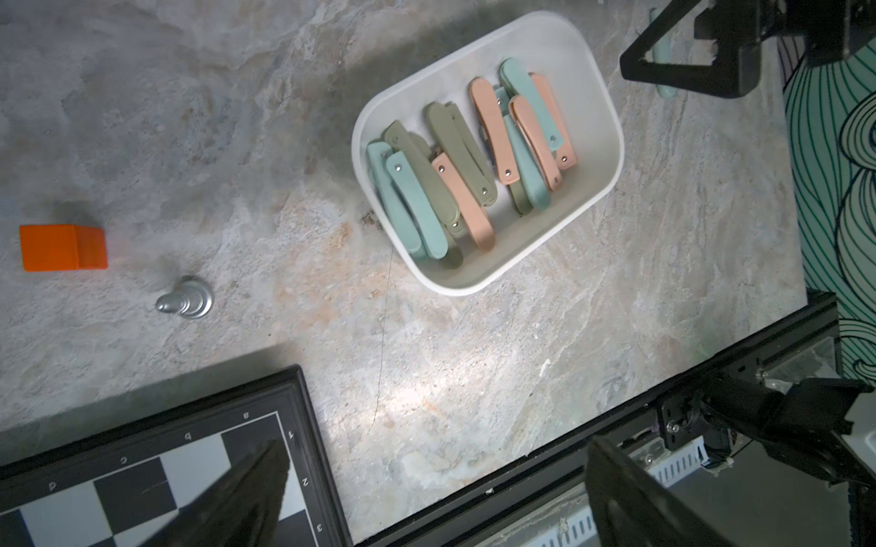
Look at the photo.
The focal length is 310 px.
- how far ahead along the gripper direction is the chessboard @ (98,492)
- 6.2 cm
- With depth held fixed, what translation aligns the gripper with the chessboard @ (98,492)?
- 22.7 cm left, then 12.7 cm down
